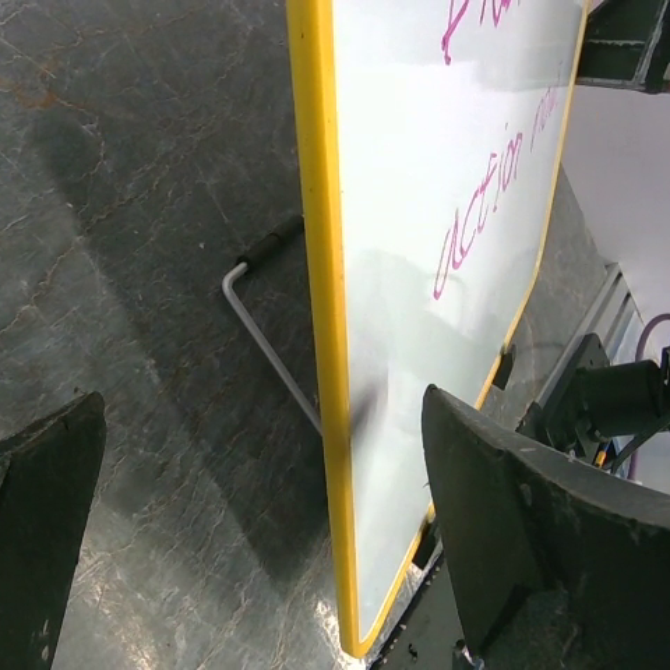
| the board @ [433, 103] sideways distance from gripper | Right by 4.5 centimetres. |
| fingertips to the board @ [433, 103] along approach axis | 5.5 centimetres. |
